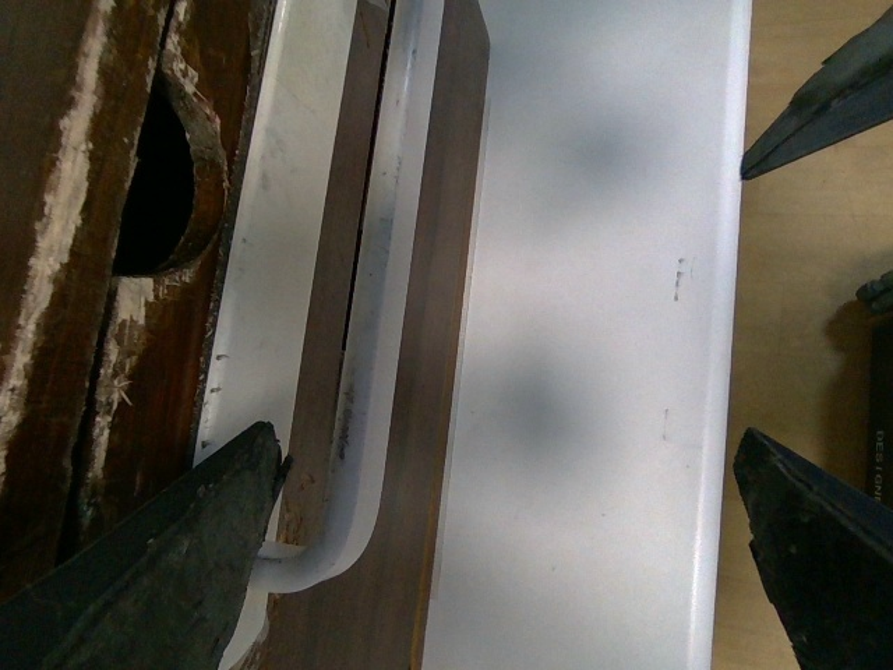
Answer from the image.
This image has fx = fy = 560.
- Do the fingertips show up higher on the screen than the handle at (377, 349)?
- no
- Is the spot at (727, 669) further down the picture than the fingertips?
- yes
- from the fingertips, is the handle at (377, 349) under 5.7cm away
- yes
